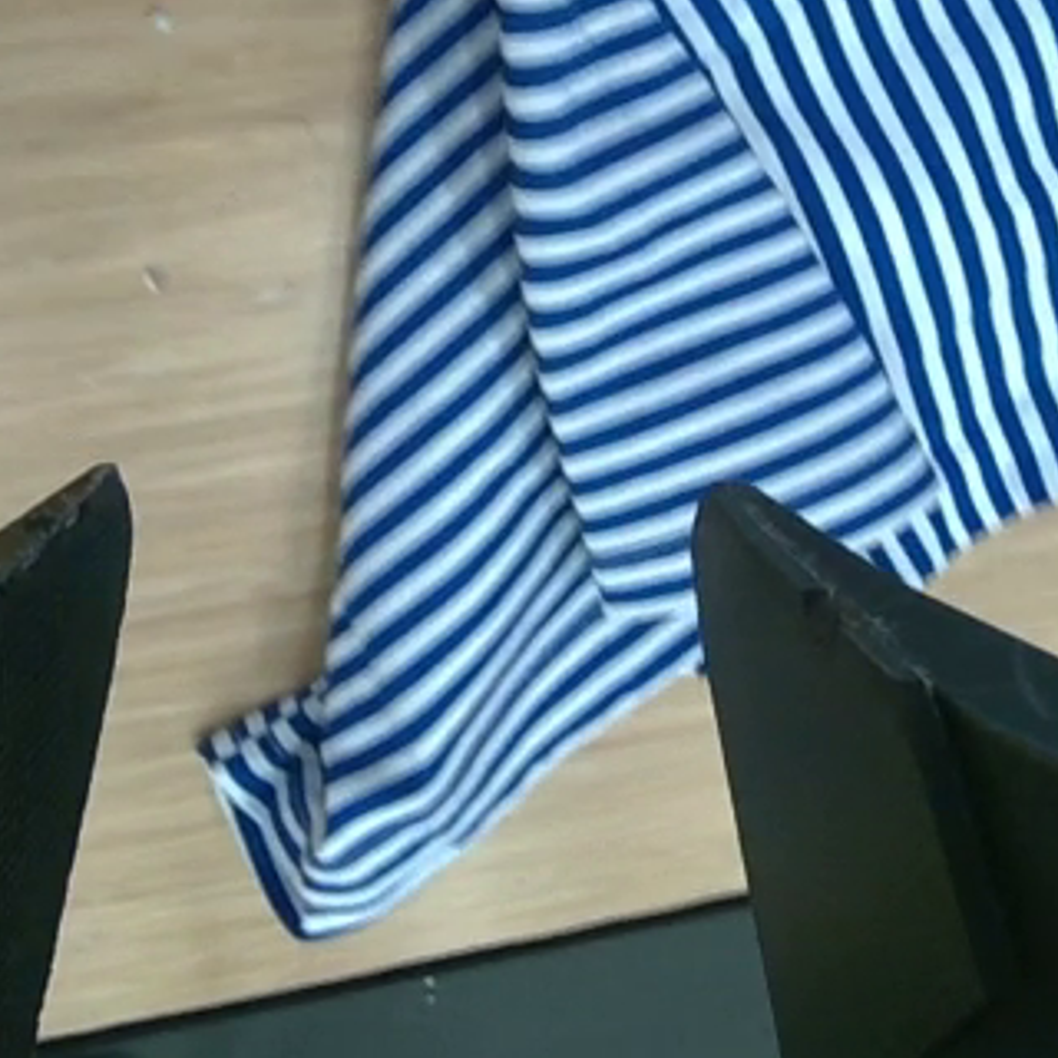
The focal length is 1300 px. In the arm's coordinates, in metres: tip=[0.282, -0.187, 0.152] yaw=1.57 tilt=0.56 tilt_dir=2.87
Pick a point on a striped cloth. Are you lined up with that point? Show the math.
Striped cloth: pixel (950, 38)
Spot straight below the gripper: (318, 209)
Error right in the picture ≈ 0.139 m
Error up in the picture ≈ 0.036 m
Picture right, in the arm's axes = (cos(yaw), sin(yaw)) = (cos(1.57), sin(1.57)) = (0.001, 1.000)
Picture up, in the arm's axes = (-sin(yaw), cos(yaw)) = (-1.000, 0.001)
Move = error right × picture right + error up × picture up = 0.139 × (0.001, 1.000) + 0.036 × (-1.000, 0.001) = (-0.036, 0.139) m
Target = tip + move = (0.282, -0.187) + (-0.036, 0.139) = (0.246, -0.048) m
Distance to move = √((-0.036)² + 0.139²) = 0.144 m
Lined up (within 0.02 m)? 0.144 ≥ 0.02, so no
